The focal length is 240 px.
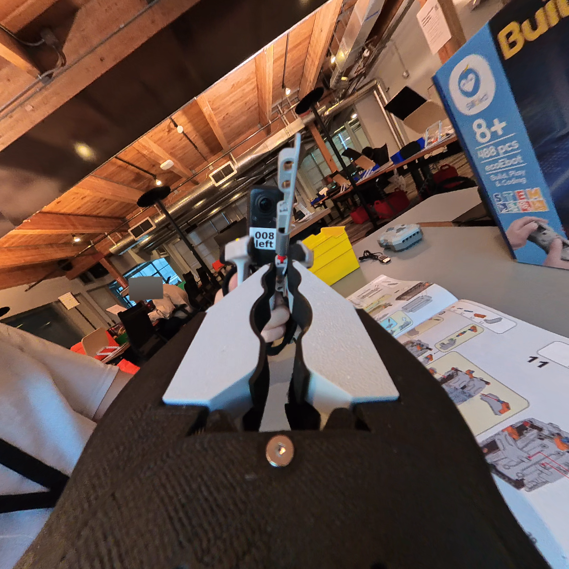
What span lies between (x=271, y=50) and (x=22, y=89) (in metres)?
3.15

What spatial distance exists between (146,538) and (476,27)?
6.97 metres

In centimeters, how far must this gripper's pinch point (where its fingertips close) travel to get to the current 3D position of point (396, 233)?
42.6

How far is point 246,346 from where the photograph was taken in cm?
8.0

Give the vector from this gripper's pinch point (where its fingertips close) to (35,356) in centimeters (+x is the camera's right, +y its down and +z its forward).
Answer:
(-35.9, 11.7, 19.3)

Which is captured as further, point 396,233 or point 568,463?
point 396,233

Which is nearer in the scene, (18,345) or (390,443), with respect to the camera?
(390,443)

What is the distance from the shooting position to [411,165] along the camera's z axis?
254.5cm

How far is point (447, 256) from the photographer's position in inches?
14.86

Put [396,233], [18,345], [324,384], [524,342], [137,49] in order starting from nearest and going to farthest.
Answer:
1. [324,384]
2. [524,342]
3. [18,345]
4. [396,233]
5. [137,49]

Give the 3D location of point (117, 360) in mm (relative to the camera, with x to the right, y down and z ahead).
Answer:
(-1733, 792, 2477)

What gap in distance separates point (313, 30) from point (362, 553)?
254.24 inches

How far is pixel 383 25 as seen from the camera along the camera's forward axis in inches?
184.00

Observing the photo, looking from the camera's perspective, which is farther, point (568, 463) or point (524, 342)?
point (524, 342)

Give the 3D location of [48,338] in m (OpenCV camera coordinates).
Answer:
(-4.912, 1.125, 4.967)

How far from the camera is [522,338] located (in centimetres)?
19.5

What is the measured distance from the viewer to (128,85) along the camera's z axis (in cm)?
243.7

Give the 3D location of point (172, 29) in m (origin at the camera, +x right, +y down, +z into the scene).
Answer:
(-1.074, -2.445, 2.292)

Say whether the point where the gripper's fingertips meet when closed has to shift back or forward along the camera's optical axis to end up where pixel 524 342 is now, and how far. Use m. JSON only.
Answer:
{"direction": "forward", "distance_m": 0.038}

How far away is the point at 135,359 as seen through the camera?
2486 millimetres

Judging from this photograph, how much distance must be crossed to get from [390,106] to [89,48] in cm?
286.5

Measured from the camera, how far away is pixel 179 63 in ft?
7.86

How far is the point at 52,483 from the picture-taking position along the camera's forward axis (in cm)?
25.0

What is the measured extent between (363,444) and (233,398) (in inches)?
1.39

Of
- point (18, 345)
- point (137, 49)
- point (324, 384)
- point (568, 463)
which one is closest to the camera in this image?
point (324, 384)

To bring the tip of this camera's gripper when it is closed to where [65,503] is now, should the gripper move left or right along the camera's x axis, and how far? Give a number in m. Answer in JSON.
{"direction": "left", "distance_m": 0.041}

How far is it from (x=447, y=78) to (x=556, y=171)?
12.3 centimetres
